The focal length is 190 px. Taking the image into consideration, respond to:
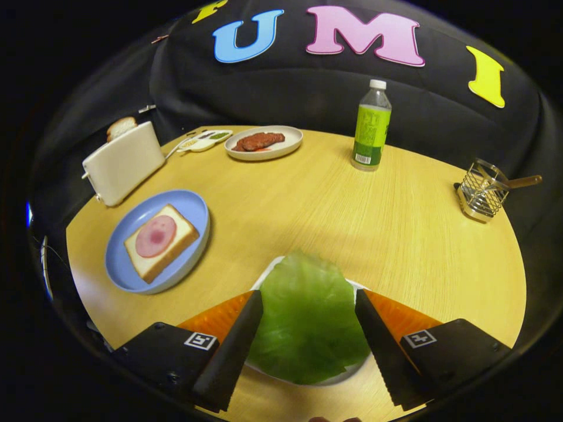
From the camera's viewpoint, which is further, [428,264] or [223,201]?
[223,201]

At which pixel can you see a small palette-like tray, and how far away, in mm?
(204, 140), 550 mm

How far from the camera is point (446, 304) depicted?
0.137 meters

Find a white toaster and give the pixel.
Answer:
[123,163]

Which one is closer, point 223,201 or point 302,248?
point 302,248

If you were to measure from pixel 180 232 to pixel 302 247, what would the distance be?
168 mm

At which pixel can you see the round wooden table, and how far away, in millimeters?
(342, 211), 279 millimeters

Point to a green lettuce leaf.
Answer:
(307, 316)

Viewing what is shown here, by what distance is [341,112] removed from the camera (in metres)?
0.517

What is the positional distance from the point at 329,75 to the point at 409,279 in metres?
0.630

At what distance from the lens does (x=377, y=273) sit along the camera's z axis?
193 millimetres

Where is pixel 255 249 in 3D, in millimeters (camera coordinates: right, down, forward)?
(-35, 57, 243)

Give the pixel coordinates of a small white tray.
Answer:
(272, 267)

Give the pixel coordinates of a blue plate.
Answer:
(125, 275)

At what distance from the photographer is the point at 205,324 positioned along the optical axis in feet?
0.295

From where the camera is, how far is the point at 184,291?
201 millimetres

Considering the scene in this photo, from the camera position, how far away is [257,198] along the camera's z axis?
0.321 m

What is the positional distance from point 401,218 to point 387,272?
11.3 centimetres

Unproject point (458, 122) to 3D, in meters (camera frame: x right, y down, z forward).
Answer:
(0.519, -0.333, 0.332)

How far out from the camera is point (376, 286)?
180mm

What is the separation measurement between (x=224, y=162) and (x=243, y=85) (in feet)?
1.434

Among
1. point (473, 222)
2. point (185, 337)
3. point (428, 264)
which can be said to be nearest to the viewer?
point (185, 337)

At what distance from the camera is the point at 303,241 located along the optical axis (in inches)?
9.63
